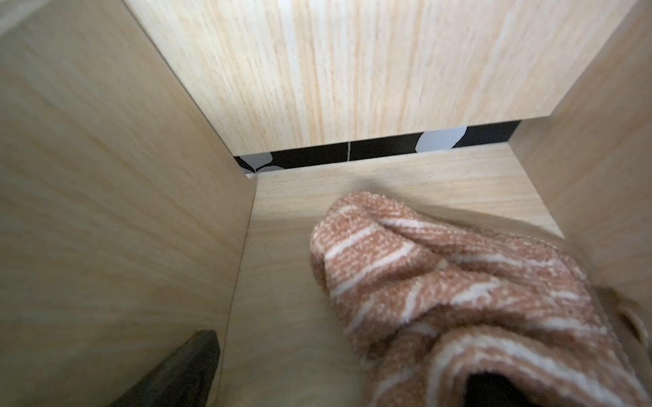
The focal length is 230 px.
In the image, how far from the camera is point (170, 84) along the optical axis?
0.306ft

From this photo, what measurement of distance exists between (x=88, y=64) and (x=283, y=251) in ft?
0.34

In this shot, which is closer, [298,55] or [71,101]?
[71,101]

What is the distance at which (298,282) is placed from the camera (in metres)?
0.13

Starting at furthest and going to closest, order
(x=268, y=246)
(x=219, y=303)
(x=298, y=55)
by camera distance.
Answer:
1. (x=268, y=246)
2. (x=219, y=303)
3. (x=298, y=55)

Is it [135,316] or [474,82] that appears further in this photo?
[474,82]

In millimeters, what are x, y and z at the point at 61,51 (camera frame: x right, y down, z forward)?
(-68, -38, 59)

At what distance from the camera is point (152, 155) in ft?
0.27

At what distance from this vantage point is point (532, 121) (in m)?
0.13

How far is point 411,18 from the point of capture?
8.5 centimetres

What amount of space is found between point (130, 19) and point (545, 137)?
197 millimetres

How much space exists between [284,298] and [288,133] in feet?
0.27

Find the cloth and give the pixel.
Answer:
(441,282)

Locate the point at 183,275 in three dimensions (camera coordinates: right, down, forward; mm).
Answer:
(-57, 26, 93)

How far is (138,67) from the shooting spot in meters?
0.08

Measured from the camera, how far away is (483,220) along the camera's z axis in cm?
13.1

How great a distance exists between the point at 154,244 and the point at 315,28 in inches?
3.75

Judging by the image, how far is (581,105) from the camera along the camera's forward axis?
10.6 cm
